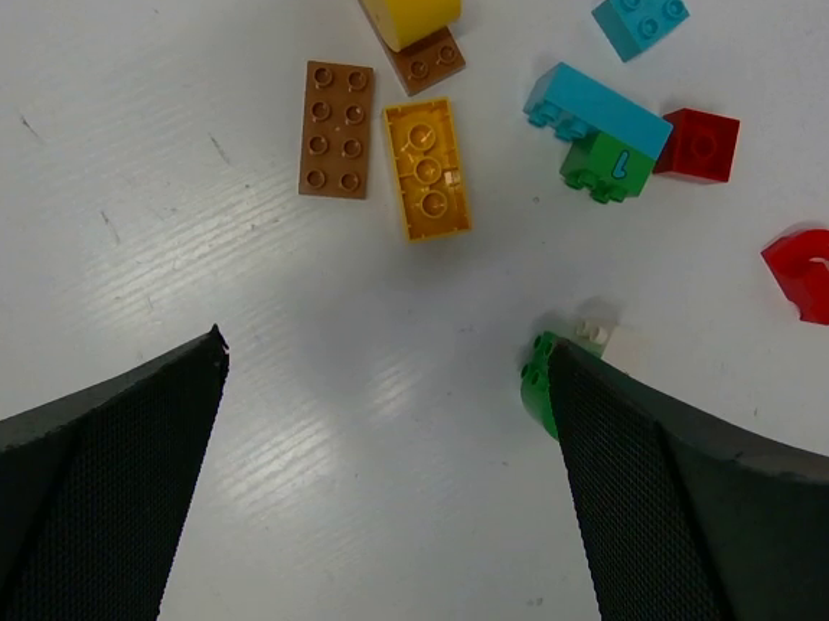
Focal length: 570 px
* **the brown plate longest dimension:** 6.3 cm
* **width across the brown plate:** 3.2 cm
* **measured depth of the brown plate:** 27.0 cm
